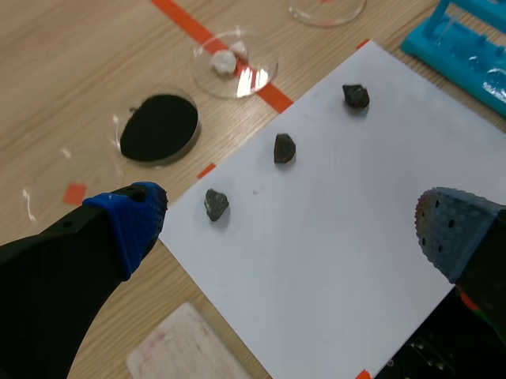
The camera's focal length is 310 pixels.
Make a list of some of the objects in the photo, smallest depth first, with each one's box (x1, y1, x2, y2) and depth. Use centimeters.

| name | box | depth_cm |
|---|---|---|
| pale wooden block | [126, 303, 251, 379] | 22.7 |
| dark green rock | [204, 189, 229, 222] | 25.7 |
| white paper sheet | [160, 42, 506, 379] | 26.0 |
| dark green rock | [274, 133, 296, 163] | 27.6 |
| orange tape | [62, 182, 86, 206] | 28.4 |
| dark green rock | [342, 84, 370, 109] | 28.9 |
| petri dish | [21, 148, 124, 233] | 29.1 |
| blue plastic rack | [401, 0, 506, 116] | 29.7 |
| black powder | [120, 94, 198, 162] | 30.0 |
| petri dish | [112, 84, 202, 167] | 30.2 |
| orange tape | [152, 0, 293, 113] | 31.2 |
| white stone | [210, 50, 236, 77] | 31.2 |
| petri dish | [192, 28, 278, 99] | 32.0 |
| white stone | [229, 40, 248, 62] | 32.0 |

